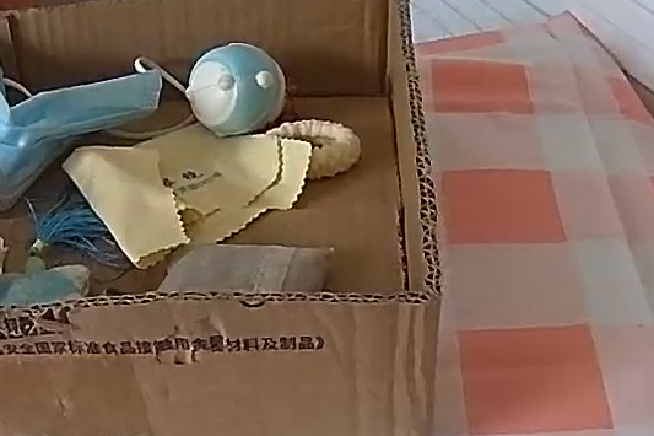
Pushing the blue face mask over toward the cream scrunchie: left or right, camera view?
right
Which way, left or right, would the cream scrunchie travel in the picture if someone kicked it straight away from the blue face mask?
right
